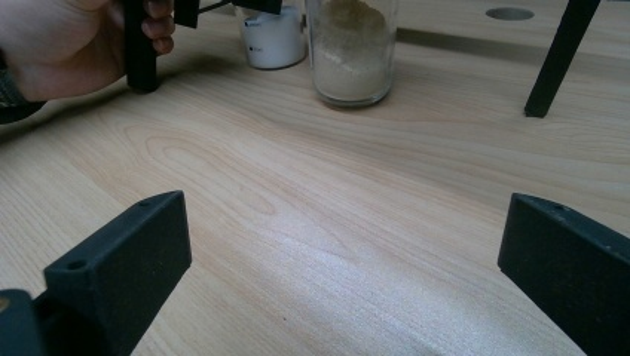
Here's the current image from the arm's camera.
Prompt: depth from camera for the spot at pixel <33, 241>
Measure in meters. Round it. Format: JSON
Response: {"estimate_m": 0.17}

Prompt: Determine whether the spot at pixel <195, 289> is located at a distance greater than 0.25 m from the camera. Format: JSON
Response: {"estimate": false}

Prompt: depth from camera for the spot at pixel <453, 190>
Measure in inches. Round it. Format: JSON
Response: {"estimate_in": 7}

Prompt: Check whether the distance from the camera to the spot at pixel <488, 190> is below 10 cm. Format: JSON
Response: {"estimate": false}

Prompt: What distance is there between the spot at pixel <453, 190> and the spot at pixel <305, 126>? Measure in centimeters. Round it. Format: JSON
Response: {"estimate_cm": 11}

